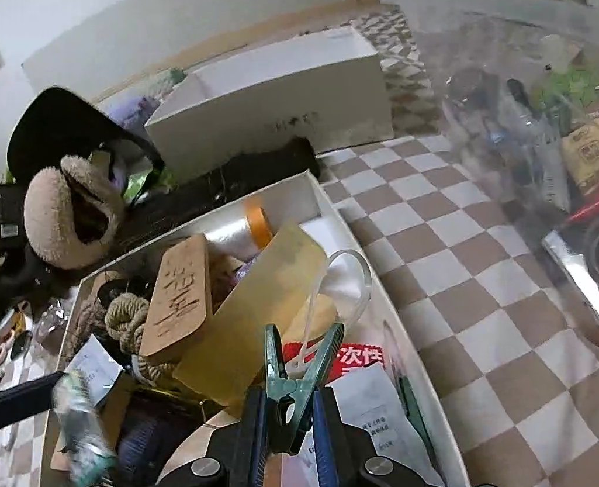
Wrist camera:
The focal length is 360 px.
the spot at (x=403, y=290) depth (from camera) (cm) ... 26
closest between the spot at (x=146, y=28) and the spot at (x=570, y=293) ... spot at (x=570, y=293)
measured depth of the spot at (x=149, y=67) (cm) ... 111
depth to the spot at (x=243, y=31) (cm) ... 115
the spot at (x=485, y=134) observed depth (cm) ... 30
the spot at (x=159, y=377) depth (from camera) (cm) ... 20
